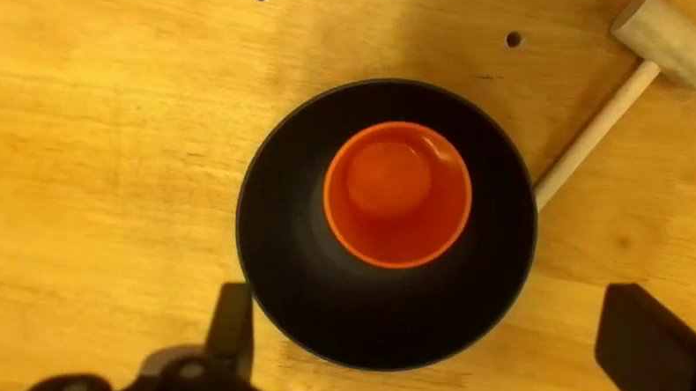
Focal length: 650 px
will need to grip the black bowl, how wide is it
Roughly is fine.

Side to side, the width of the black bowl is about 17 centimetres.

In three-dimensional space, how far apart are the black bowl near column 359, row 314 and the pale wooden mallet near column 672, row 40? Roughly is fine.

The distance from the black bowl to the pale wooden mallet is 25 centimetres.

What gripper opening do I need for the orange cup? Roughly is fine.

Measured across, the orange cup comes to 9 centimetres.

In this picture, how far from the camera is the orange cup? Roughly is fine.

From where the picture was taken, the orange cup is about 43 centimetres away.

